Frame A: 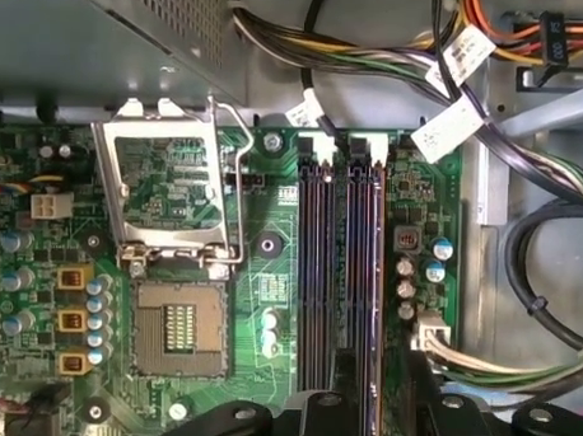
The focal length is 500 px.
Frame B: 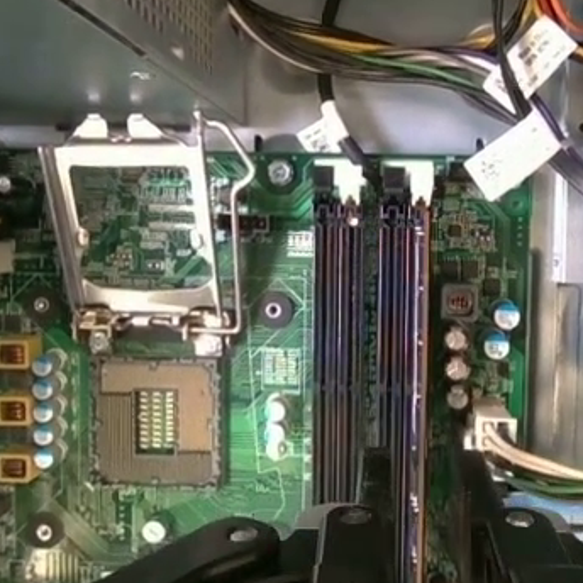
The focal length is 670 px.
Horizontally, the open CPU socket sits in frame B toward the left.
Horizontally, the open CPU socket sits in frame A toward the left.
